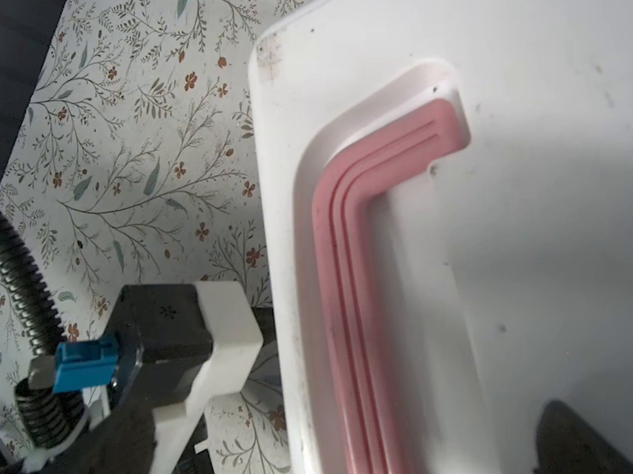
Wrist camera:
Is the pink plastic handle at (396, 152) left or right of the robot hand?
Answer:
right
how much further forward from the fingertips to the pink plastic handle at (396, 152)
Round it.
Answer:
6 centimeters
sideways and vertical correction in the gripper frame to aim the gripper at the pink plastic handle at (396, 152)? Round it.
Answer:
2 centimeters right, 4 centimeters up
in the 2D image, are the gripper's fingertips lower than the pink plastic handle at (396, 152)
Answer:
yes
